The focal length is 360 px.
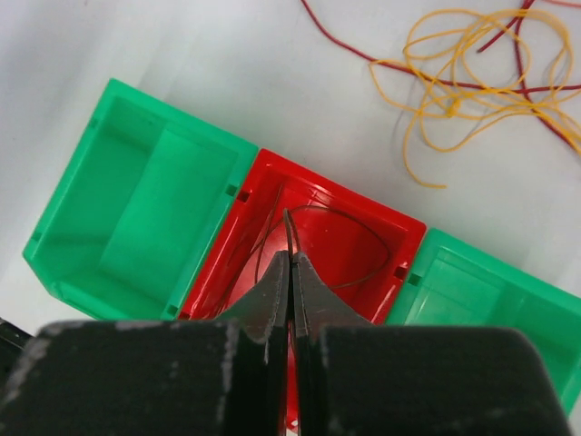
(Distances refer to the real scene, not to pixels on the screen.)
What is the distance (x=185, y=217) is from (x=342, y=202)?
0.508 feet

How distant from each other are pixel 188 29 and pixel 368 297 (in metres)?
0.288

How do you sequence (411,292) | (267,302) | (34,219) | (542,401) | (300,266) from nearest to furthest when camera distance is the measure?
(542,401), (267,302), (300,266), (411,292), (34,219)

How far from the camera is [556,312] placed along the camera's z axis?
22.9 centimetres

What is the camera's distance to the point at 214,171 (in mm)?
316

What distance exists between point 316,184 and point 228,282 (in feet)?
0.377

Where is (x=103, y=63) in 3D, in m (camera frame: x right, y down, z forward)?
(-0.182, -0.149, 0.334)

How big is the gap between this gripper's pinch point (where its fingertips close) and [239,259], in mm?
138

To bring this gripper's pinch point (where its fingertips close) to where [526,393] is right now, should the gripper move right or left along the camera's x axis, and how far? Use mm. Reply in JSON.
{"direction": "right", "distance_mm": 21}

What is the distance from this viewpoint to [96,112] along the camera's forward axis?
24.7 centimetres

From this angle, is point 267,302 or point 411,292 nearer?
point 267,302

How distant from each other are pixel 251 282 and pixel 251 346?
0.886 ft

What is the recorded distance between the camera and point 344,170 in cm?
30.8

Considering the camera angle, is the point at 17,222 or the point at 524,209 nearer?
the point at 524,209

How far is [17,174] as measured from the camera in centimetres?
33.5

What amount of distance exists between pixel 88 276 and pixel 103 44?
219 millimetres

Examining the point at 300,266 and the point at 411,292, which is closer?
the point at 300,266

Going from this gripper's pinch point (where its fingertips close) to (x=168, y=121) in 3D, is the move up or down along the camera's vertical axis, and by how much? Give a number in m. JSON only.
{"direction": "up", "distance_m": 0.087}

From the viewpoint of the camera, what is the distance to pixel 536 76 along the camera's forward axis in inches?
11.71

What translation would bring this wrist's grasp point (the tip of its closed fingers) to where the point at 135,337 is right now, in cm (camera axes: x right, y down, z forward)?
(-1.4, -0.6, -11.6)

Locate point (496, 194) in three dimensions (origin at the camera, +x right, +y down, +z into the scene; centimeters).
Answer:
(16.9, -2.1, 29.5)

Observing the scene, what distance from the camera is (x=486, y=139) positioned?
0.299 meters

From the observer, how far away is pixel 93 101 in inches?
13.08

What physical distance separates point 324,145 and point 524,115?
17.0cm

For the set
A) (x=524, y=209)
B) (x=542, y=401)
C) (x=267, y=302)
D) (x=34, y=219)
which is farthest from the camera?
(x=34, y=219)

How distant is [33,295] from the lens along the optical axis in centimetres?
32.7

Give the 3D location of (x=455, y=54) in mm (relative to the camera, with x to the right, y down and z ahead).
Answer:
(139, -143, 305)
